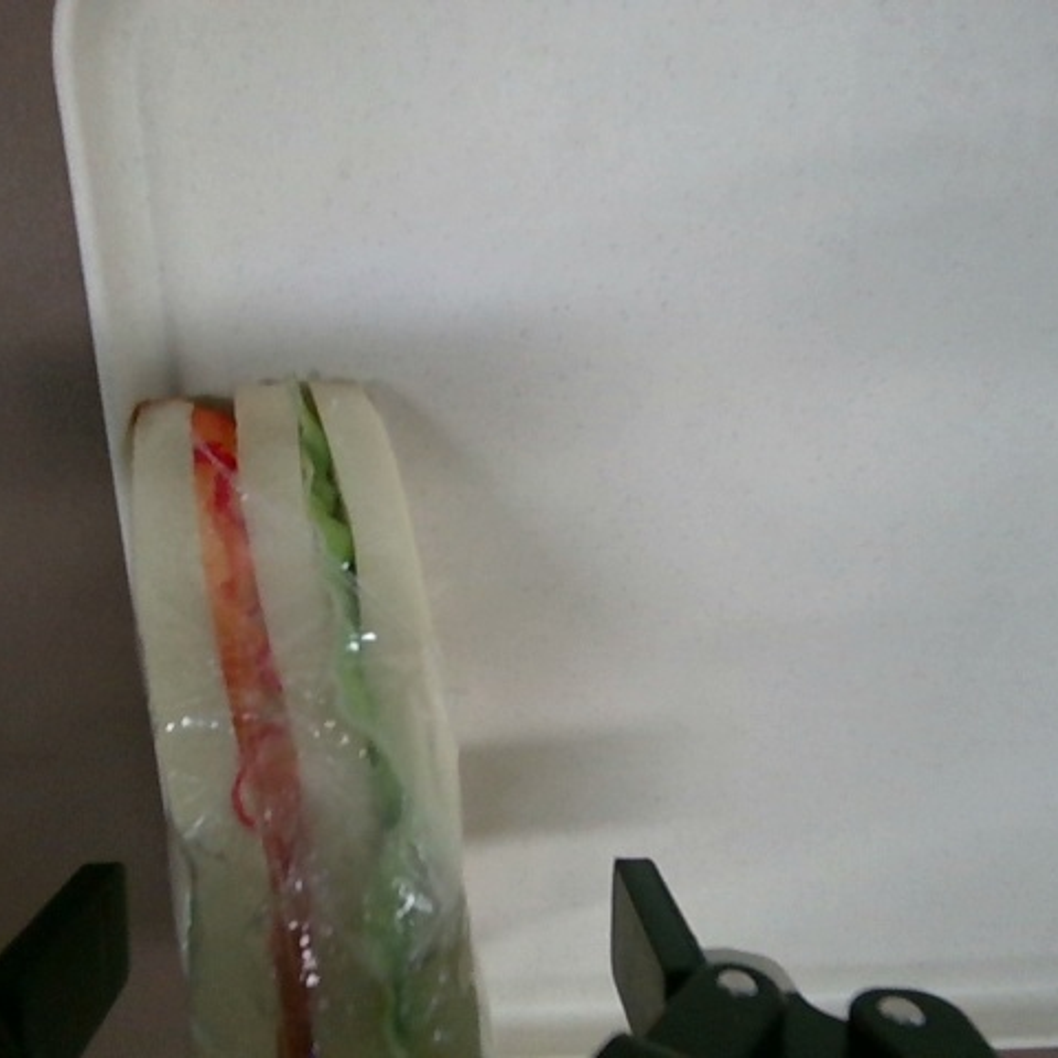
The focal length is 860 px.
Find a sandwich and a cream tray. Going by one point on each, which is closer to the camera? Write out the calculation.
Sandwich: at (298, 728), depth: about 13.8 cm
Cream tray: at (772, 333), depth: about 17.8 cm
Comparison: 13.8 < 17.8
Closer: sandwich
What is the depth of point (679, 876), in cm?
22.0
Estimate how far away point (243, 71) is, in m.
0.16
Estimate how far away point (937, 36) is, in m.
0.16
